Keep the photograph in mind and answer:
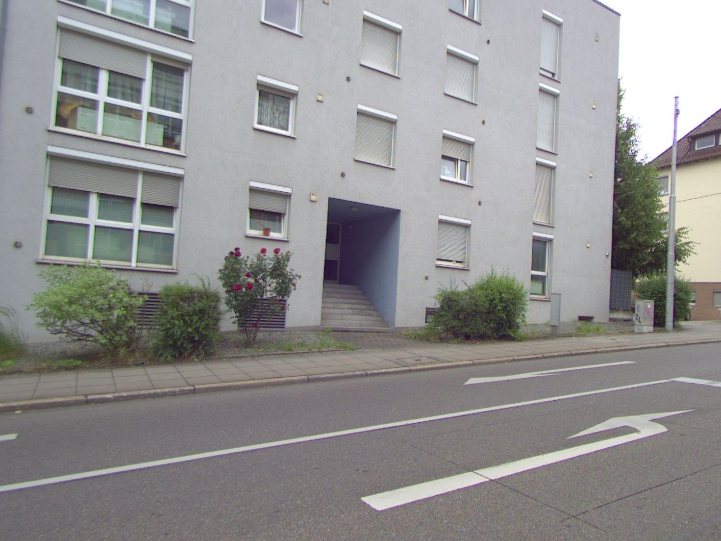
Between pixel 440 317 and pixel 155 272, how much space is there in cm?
732

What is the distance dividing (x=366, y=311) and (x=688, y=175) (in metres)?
32.9

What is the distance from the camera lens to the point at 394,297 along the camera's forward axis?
48.9ft

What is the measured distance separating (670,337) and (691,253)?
85.7ft

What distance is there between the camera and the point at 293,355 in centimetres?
993

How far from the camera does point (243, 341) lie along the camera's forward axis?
10908 millimetres

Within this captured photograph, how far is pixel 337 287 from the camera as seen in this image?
53.6ft

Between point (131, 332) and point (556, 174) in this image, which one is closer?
point (131, 332)

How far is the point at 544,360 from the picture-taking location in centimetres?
1021

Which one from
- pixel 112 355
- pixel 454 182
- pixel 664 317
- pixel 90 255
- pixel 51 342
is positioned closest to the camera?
pixel 112 355

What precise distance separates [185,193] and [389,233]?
20.4ft

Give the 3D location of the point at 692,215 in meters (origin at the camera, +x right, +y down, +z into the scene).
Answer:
(24.68, -3.94, 35.39)

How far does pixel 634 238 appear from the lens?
21.1 metres

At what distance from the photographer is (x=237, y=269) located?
454 inches

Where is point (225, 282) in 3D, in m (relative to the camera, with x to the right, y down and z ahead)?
(-3.01, 0.25, 10.82)

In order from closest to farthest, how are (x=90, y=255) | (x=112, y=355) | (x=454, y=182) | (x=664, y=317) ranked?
(x=112, y=355) → (x=90, y=255) → (x=454, y=182) → (x=664, y=317)

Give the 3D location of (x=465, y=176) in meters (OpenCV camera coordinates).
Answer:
(3.63, -3.11, 16.56)

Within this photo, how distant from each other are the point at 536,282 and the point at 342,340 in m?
9.99

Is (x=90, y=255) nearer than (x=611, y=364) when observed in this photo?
No

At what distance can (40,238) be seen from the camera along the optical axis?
1061 cm

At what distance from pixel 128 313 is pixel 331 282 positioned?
8026 mm

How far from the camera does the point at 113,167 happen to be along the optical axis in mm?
11305

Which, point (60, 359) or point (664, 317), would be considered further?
point (664, 317)
